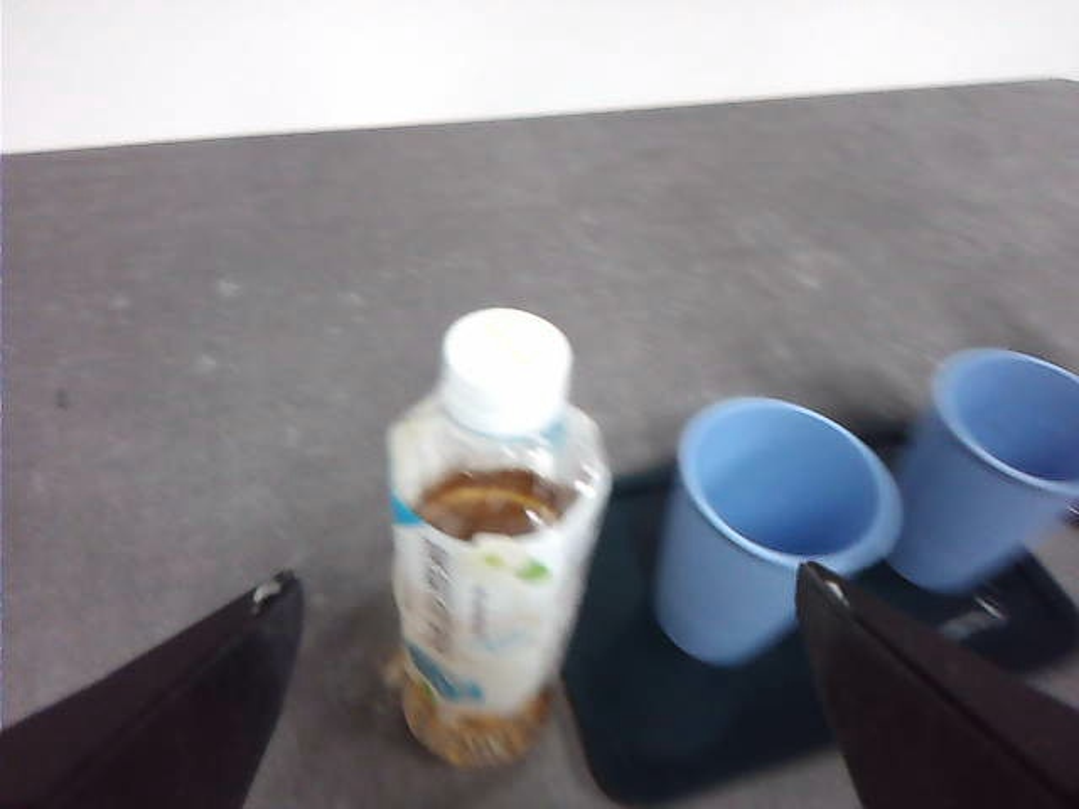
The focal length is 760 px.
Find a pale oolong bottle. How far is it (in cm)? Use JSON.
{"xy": [499, 479], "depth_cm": 19.6}
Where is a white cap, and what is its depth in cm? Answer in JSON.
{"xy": [508, 361], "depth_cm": 18.6}
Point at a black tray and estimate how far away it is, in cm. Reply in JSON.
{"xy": [668, 723], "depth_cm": 33.8}
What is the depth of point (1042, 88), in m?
0.889
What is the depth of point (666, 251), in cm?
58.9
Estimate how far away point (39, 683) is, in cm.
32.6
